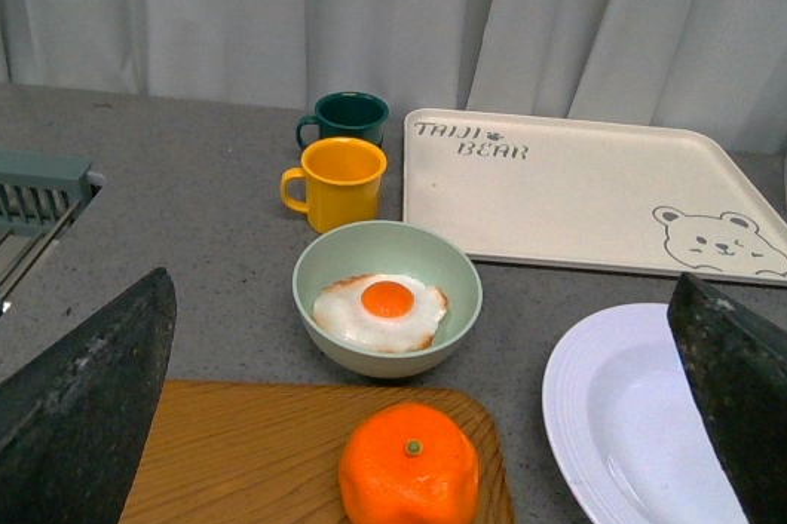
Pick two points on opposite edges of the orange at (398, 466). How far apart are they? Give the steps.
Real size: about 7.2 cm
Edges: (340, 466), (478, 466)
Size in pixels = 478 - 340 = 138 px
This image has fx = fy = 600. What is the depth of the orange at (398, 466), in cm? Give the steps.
Depth = focal length * real size / size in pixels = 600 * 7.2 / 138 = 31.3 cm
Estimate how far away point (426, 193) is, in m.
0.61
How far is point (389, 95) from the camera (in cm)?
73.7
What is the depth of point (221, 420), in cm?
37.1
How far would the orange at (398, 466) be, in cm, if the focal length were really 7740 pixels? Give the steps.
Depth = focal length * real size / size in pixels = 7740 * 7.2 / 138 = 403.8 cm
